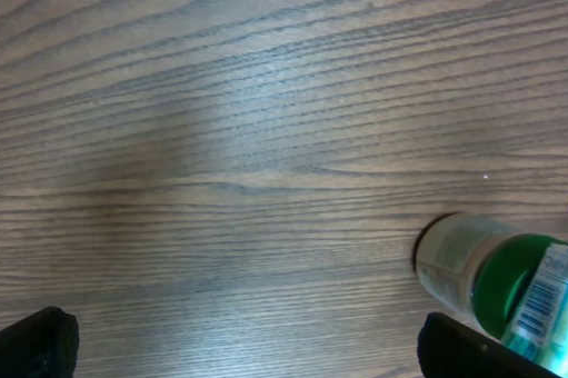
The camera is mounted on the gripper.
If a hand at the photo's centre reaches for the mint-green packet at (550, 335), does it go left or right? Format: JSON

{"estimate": "right"}

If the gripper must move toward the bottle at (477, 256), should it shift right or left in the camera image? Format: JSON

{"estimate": "right"}

